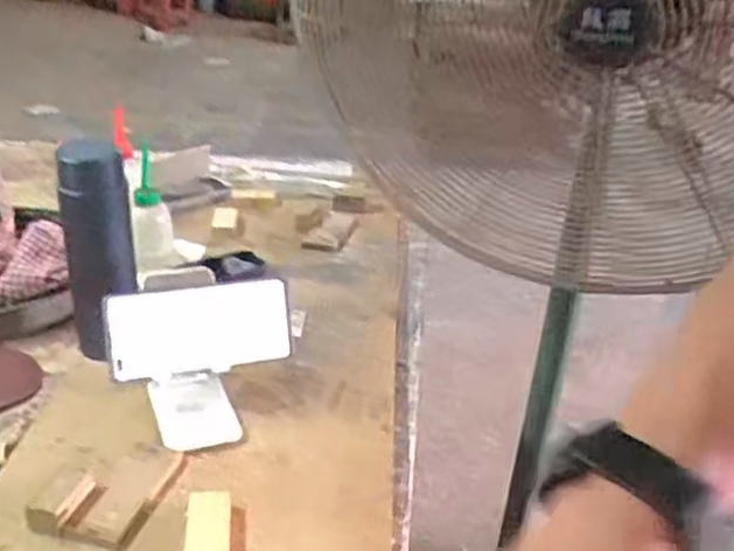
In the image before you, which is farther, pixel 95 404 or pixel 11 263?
pixel 11 263

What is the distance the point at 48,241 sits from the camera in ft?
2.951

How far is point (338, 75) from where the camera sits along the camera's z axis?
0.808 metres

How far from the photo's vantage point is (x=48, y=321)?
88.3 cm

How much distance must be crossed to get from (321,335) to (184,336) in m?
0.188

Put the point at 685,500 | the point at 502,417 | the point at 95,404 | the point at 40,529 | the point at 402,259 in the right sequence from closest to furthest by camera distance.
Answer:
the point at 685,500
the point at 40,529
the point at 95,404
the point at 402,259
the point at 502,417

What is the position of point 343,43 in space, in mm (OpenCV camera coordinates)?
(-21, -208, 728)

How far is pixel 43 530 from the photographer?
1.927 feet

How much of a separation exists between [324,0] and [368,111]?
0.677 ft

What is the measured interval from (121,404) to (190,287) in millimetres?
139

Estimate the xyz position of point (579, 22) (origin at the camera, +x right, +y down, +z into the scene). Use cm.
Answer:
(14.9, -17.8, 57.7)

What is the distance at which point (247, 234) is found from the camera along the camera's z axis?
1.114 m

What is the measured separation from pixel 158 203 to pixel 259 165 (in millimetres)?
440

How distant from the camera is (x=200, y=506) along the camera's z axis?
615mm

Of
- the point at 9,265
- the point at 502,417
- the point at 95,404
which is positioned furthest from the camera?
the point at 502,417

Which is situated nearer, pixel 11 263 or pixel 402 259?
pixel 11 263

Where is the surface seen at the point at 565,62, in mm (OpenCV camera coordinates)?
(141, -152, 585)

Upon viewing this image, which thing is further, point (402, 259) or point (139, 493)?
point (402, 259)

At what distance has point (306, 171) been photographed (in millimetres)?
1393

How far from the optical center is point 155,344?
2.323 ft

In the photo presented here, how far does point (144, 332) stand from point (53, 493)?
0.510 feet

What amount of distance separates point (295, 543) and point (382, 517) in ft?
0.272

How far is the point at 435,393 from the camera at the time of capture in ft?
4.911
